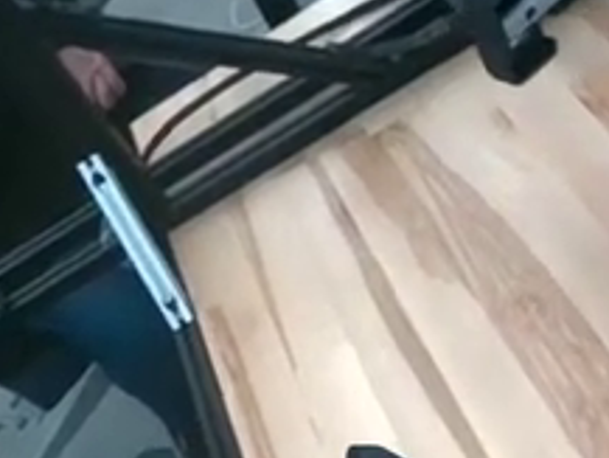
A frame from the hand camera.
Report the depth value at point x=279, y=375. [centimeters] 64.5 cm.
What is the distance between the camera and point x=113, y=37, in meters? 0.668 m.
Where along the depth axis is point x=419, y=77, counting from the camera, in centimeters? 78.3 cm.
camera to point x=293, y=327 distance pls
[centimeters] 66.7 cm.
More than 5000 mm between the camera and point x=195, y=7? No.
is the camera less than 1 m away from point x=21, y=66 Yes.
